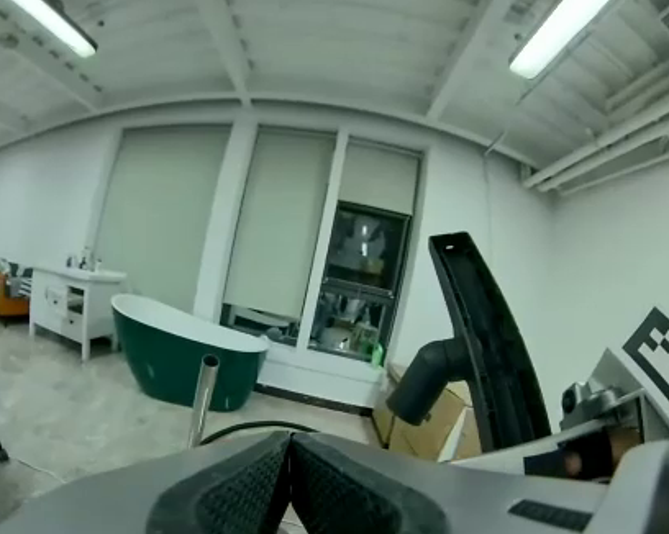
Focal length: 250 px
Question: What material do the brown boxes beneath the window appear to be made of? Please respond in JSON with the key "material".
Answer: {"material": "cardboard"}

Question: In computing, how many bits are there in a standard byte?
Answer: Eight bits

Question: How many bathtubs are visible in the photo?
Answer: One bathtub

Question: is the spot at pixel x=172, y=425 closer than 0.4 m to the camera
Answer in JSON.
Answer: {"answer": false}

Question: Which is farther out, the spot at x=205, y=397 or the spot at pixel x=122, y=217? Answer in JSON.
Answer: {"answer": "spot at pixel x=122, y=217"}

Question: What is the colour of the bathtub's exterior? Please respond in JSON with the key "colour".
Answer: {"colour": "dark green"}

